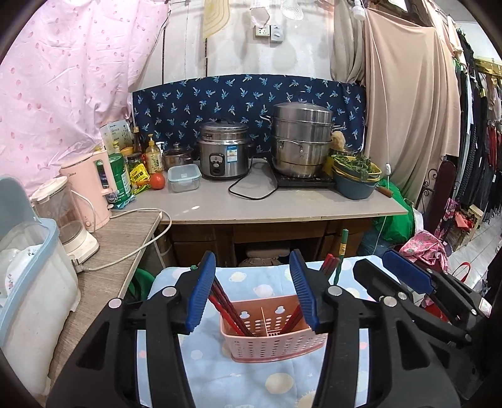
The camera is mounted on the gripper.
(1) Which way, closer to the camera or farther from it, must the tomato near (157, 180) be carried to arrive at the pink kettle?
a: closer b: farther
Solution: a
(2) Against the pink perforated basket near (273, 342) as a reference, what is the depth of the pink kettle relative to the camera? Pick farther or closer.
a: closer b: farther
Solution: b
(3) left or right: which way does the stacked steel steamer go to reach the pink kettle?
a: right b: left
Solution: b
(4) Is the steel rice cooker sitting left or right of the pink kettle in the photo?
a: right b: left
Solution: a
